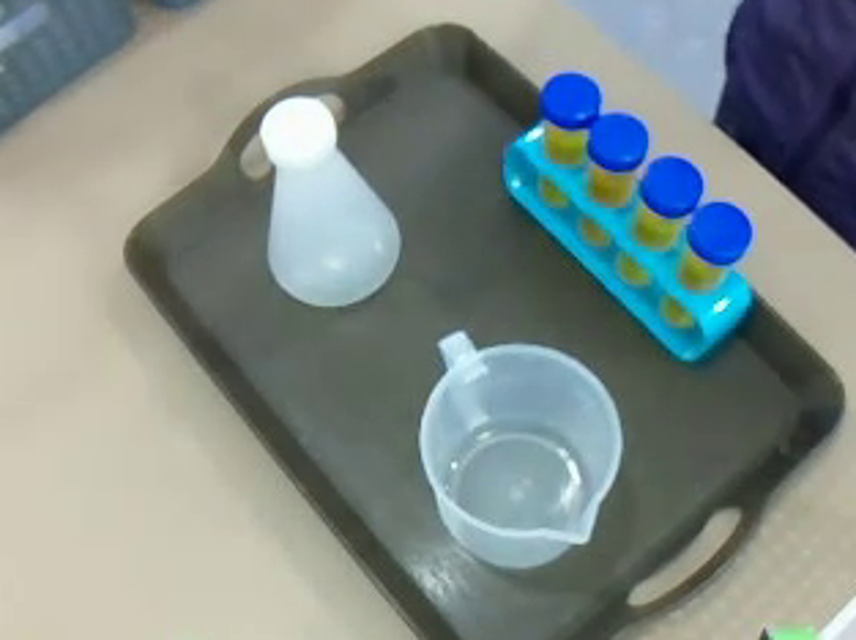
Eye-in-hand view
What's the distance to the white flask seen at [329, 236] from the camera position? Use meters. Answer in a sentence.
In camera coordinates, the white flask seen at [329, 236] has a depth of 0.56 meters.

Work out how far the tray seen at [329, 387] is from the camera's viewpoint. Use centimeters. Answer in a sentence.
In camera coordinates, the tray seen at [329, 387] has a depth of 60 centimeters.

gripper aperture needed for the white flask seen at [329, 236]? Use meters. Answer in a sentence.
In reality, the white flask seen at [329, 236] is 0.06 meters wide.

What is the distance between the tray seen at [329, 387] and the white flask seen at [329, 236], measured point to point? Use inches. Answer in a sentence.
Measured in 3D, the distance from the tray seen at [329, 387] to the white flask seen at [329, 236] is 4 inches.

